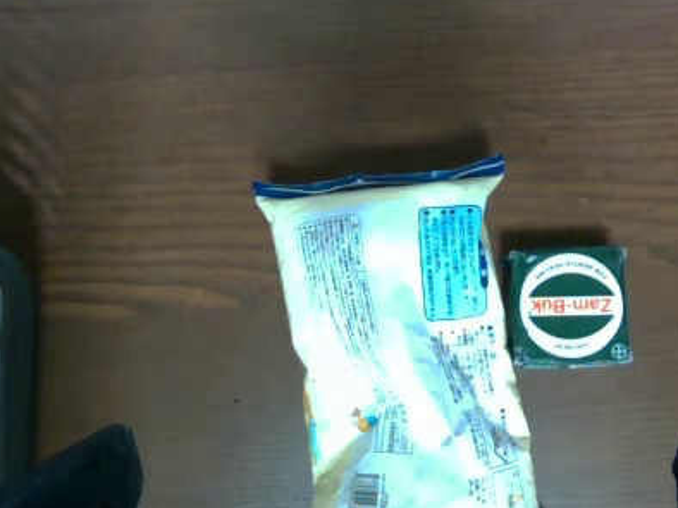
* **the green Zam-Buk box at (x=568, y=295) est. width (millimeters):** 62
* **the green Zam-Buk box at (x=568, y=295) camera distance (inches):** 11.7
